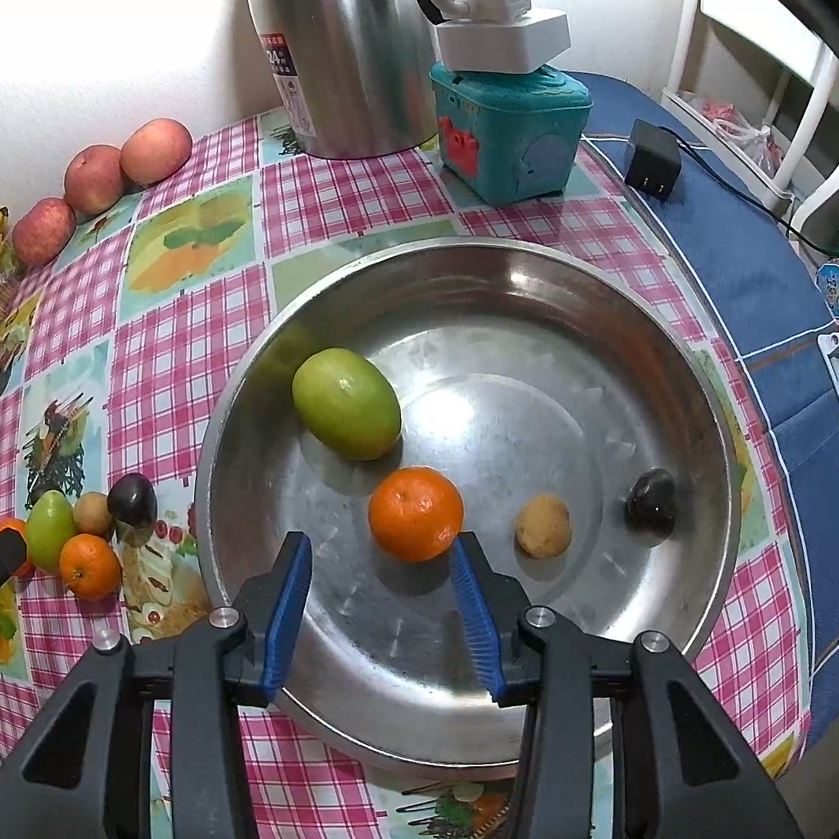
The width of the green fruit seen at (345, 399) is 0.051 meters.
The dark fruit seen at (131, 496) appears at a camera distance of 0.174 meters.
